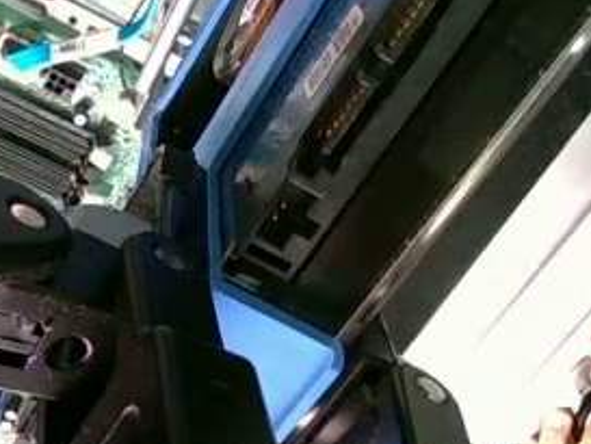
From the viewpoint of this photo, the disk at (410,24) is 12.5 centimetres away.
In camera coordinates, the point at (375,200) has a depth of 13.5 centimetres.
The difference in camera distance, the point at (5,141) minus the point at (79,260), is 26.5 centimetres.
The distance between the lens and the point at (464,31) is 12.5 centimetres.
